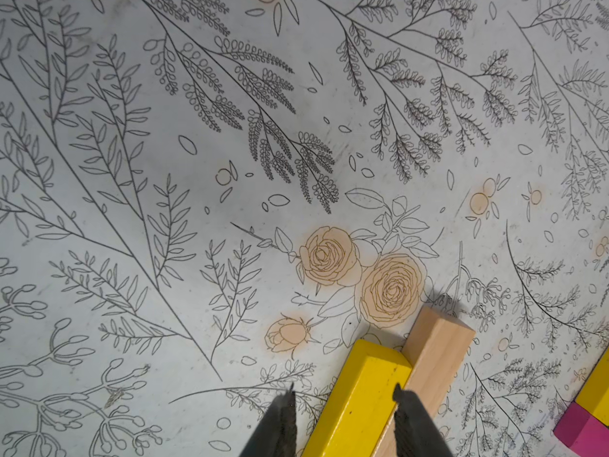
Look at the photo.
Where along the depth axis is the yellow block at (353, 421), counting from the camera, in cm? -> From where the picture was taken, the yellow block at (353, 421) is about 16.5 centimeters away.
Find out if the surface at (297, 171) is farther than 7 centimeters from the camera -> yes
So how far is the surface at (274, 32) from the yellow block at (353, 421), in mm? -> As the crow flies, the surface at (274, 32) to the yellow block at (353, 421) is 168 millimeters.
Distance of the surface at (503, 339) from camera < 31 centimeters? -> yes
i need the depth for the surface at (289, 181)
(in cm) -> From the lens, the surface at (289, 181) is about 14.1 centimeters away.
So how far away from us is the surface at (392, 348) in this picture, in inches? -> The surface at (392, 348) lies at roughly 6.9 inches from the camera.
